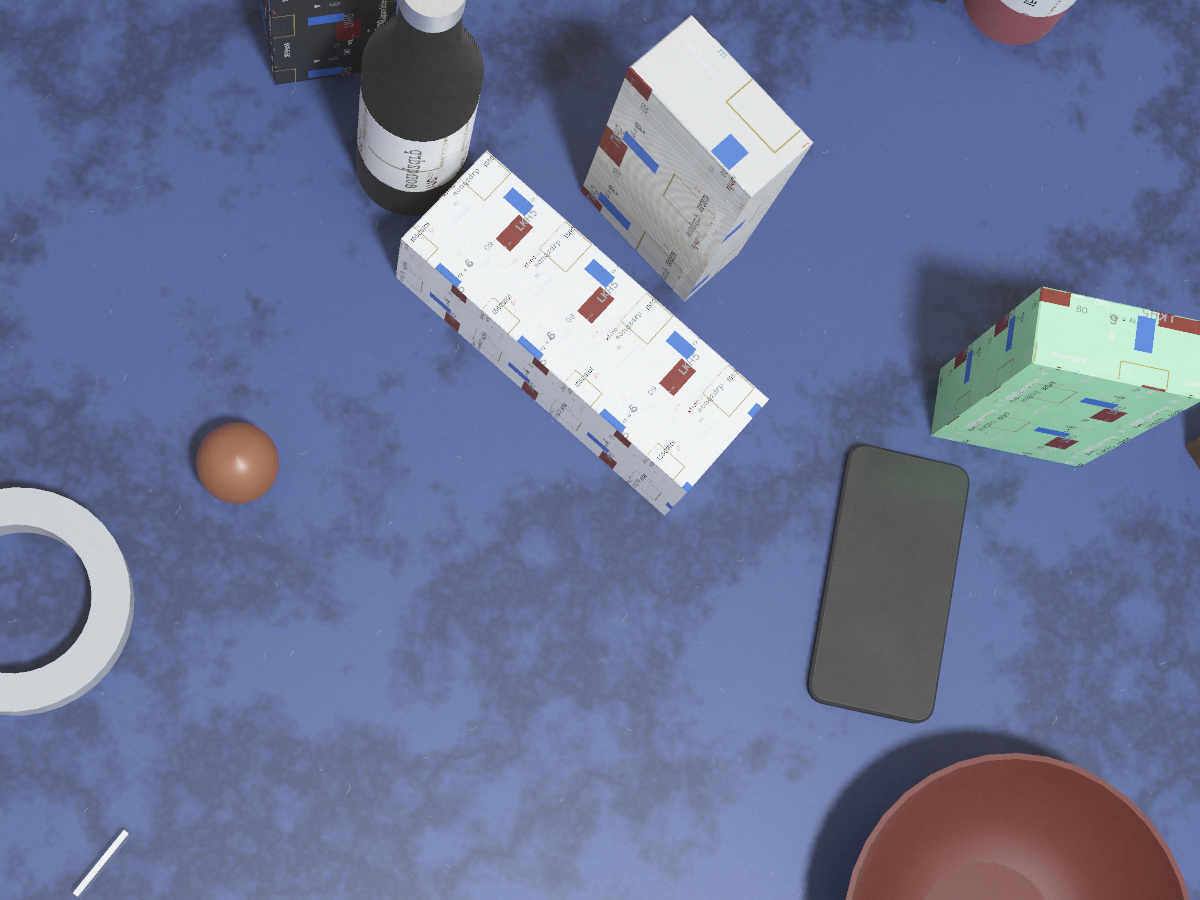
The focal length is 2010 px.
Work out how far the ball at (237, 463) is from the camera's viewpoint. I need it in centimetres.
103.1 cm.
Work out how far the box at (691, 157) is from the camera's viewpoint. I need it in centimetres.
97.6 cm.
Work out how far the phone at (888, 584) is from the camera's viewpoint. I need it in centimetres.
110.1 cm.
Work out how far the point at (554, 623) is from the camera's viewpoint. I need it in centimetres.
108.0 cm.
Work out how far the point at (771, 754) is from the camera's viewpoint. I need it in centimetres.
108.1 cm.
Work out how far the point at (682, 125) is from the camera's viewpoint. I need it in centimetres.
95.8 cm.
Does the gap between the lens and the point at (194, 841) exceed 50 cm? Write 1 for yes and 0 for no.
1
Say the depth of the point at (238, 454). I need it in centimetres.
103.2 cm.
